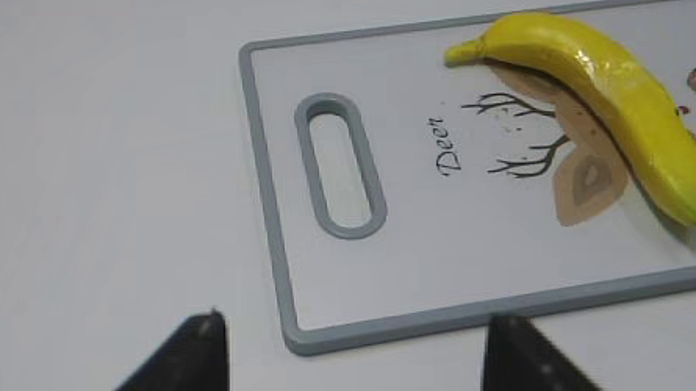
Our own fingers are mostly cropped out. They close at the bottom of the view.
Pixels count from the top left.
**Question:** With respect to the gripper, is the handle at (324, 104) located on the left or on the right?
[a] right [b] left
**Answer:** [b] left

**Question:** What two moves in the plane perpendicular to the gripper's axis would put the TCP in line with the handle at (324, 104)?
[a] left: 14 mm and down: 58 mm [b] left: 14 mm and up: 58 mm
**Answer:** [a] left: 14 mm and down: 58 mm

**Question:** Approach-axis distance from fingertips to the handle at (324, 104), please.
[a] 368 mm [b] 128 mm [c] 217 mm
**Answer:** [a] 368 mm

